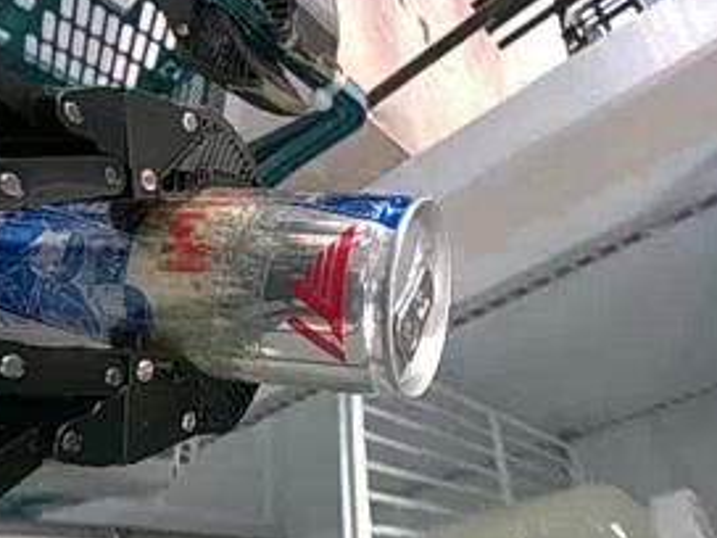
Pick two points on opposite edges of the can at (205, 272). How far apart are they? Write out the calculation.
True size ≈ 4.4 cm
Opposite edges: (197, 364), (213, 191)
Size in pixels = √((213 - 197)² + (364 - 191)²) = 174 px
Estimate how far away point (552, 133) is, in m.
0.255
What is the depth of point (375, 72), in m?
1.343
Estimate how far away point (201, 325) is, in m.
0.135
